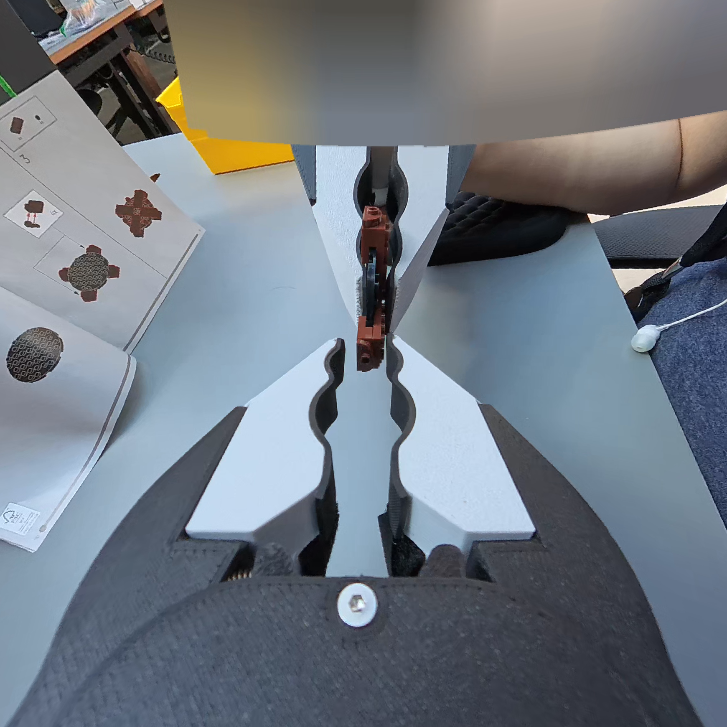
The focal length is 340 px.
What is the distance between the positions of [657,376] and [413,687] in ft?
0.838

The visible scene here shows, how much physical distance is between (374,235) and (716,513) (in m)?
0.223

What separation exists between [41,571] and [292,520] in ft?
0.941

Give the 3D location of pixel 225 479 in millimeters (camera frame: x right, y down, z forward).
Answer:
(-30, 26, 74)

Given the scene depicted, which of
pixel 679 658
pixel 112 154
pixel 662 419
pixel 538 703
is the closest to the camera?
pixel 538 703

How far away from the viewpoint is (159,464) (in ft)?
0.851

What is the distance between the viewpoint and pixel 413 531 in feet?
0.234

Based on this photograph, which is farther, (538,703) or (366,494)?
(366,494)

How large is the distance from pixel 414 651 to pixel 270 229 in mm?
432

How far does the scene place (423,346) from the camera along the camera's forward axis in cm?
26.8

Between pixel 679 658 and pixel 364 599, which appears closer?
pixel 364 599

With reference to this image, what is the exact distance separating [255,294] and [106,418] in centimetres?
16.8

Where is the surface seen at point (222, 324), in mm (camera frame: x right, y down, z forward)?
(-138, -38, 333)

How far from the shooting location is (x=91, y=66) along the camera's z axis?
190.0cm

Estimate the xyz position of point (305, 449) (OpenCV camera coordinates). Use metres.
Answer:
(-0.014, 0.021, 0.081)

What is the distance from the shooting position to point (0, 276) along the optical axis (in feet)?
0.884

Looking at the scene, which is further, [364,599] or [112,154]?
[112,154]

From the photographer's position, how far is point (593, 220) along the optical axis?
457 mm

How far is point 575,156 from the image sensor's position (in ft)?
0.895

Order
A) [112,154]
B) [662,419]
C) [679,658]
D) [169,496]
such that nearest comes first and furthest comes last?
[169,496] < [679,658] < [662,419] < [112,154]

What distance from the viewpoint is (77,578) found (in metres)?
0.223

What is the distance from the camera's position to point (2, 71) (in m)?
0.279

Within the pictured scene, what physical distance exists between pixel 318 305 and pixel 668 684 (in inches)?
11.98
